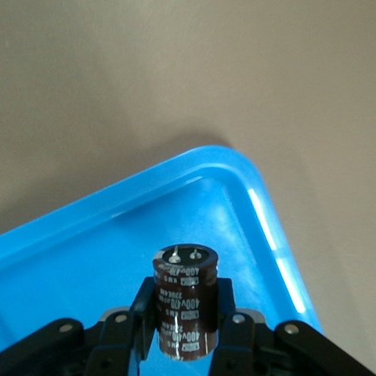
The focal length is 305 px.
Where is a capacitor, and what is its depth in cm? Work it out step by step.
Position in the image: (184, 291)
Opposite edges: (185, 243), (185, 360)
Size in pixels = 360 − 243 = 117 px
True size ≈ 5.1 cm
Depth = focal length × true size / size in pixels = 305 × 5.1 / 117 = 13.3 cm
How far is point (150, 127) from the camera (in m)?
0.217
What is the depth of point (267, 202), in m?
0.202
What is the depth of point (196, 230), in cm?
23.1
